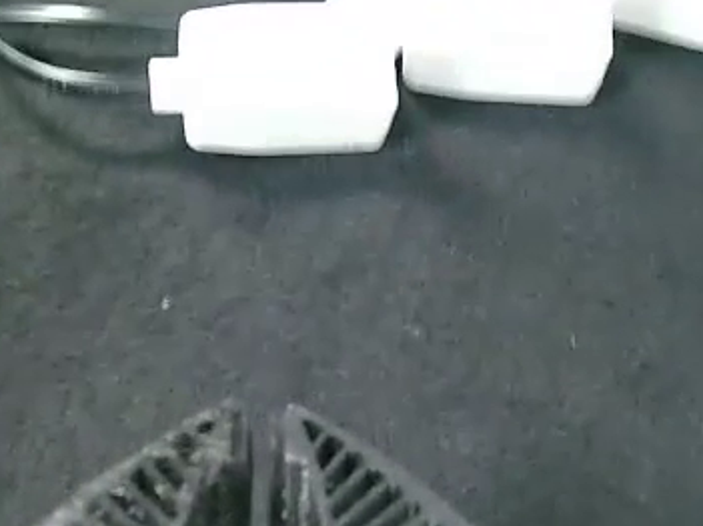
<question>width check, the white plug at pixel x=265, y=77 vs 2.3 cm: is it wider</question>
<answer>yes</answer>
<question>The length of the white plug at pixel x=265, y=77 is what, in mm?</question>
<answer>56 mm</answer>
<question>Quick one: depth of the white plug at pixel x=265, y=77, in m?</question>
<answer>0.204 m</answer>
